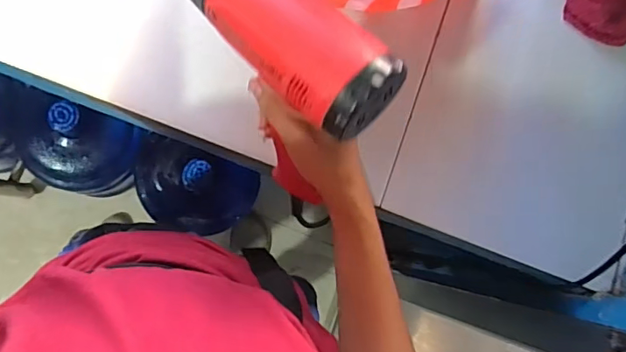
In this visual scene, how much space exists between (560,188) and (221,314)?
0.480m

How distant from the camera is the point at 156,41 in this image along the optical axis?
1.817 feet

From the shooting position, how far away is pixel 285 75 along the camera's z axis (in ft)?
1.172

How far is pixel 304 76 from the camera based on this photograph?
35.1 centimetres

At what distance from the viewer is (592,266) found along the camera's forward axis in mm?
628

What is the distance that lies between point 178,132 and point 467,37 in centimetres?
35.9

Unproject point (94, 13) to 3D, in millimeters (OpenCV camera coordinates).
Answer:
(-246, -183, 540)

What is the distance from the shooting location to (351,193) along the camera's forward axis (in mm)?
421

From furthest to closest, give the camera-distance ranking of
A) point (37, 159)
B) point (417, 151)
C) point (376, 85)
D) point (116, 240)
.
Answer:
1. point (37, 159)
2. point (417, 151)
3. point (116, 240)
4. point (376, 85)

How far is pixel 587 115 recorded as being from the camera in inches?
26.80

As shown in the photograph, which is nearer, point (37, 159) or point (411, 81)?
point (411, 81)

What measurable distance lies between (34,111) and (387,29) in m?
0.762

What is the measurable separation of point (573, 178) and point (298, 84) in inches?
18.06

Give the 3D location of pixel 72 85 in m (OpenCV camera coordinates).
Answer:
(-0.269, -0.102, 0.536)

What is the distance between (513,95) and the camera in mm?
675

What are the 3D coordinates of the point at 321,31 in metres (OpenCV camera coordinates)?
(0.005, -0.099, 0.348)

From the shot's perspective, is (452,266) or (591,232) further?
(452,266)

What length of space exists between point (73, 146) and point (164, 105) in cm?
49.2

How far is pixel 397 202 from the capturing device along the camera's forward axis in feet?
1.963

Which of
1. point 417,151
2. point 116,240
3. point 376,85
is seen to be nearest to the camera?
point 376,85

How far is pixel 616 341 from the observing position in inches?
21.30

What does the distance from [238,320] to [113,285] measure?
94 mm

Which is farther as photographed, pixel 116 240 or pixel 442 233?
pixel 442 233
